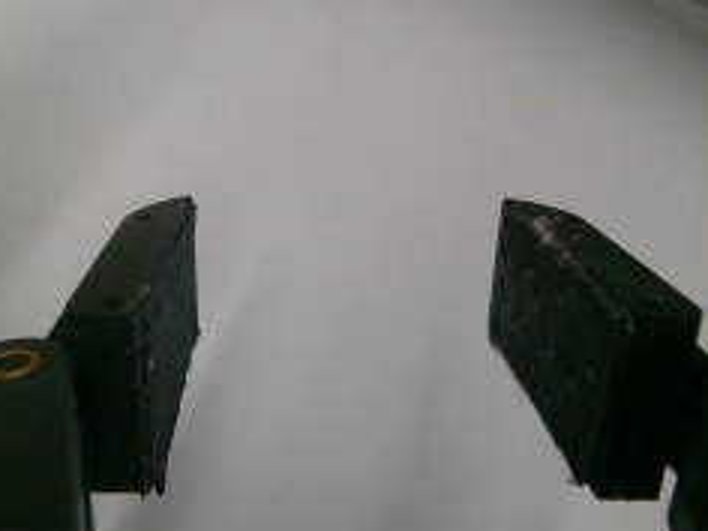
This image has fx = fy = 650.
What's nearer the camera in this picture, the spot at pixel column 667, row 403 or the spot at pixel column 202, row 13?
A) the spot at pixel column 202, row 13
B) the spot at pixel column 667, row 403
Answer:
B
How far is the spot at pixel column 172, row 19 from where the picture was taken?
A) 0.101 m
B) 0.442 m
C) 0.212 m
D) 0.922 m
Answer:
C
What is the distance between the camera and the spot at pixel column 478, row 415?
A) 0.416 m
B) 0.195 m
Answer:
B
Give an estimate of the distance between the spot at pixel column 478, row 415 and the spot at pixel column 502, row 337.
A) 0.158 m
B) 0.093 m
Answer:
B
